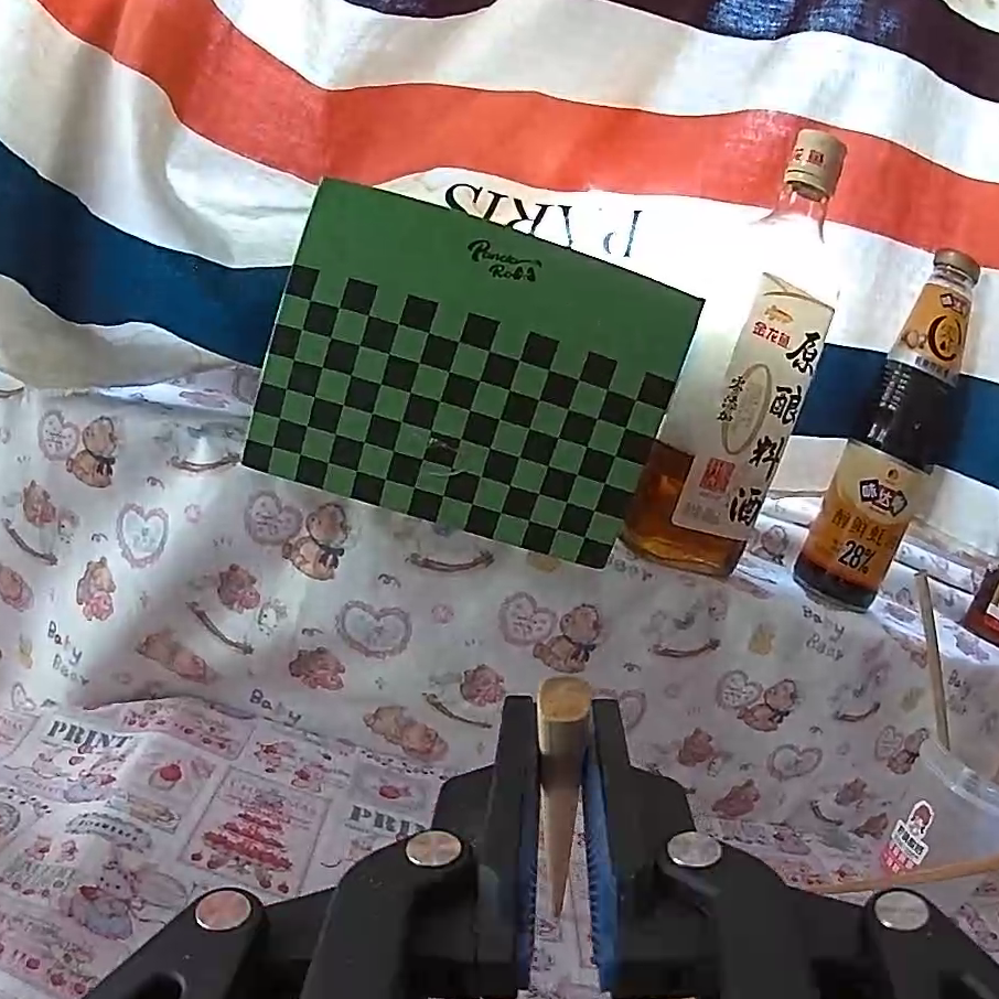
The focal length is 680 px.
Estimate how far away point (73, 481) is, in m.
0.283
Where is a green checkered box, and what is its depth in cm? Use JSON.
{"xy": [468, 380], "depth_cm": 27.3}
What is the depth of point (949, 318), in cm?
35.1
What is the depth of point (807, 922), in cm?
6.7
